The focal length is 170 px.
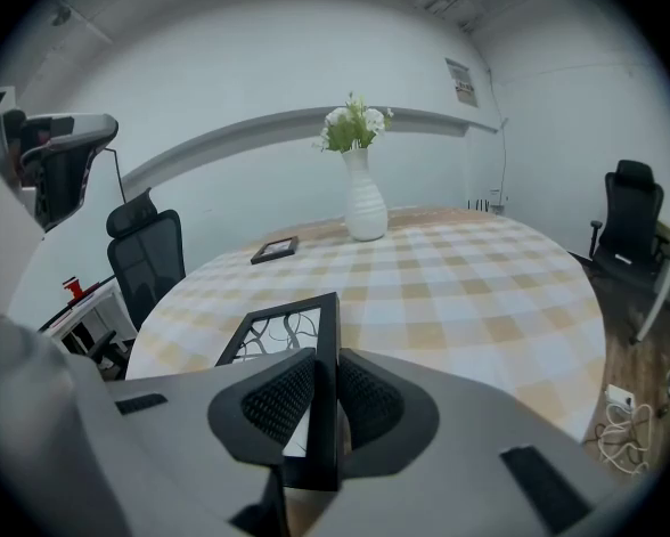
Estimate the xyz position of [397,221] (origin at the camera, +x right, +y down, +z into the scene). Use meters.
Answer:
(0.193, -0.145, 0.508)

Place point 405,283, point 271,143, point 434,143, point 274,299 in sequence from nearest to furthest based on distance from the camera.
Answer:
point 405,283
point 274,299
point 271,143
point 434,143

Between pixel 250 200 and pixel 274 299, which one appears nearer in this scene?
pixel 274 299

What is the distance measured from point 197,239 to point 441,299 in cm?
153.4

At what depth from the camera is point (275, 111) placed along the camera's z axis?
0.832 m

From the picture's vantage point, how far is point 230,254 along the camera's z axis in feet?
1.849

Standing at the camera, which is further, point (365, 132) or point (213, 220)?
point (213, 220)

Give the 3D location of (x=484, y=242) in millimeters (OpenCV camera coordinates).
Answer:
(278, -48, 261)

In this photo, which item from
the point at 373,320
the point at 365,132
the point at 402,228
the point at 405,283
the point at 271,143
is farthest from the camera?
the point at 271,143

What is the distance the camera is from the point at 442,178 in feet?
4.859

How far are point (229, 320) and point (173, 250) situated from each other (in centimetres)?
72.3

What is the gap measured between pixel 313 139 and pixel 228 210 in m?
0.825

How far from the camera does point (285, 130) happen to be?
1.016 meters

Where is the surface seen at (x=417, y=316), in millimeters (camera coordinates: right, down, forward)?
(80, 46, 154)

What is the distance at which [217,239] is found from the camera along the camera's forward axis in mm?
1161

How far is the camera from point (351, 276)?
0.825ft

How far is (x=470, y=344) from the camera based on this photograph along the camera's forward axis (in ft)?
0.363

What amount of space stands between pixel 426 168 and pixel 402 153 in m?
0.302

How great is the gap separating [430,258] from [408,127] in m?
1.649

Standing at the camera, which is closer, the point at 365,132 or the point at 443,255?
the point at 443,255

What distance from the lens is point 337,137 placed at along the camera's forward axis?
30.3cm

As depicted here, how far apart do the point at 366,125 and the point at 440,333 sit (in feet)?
1.141

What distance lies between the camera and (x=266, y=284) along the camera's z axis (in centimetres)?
28.4
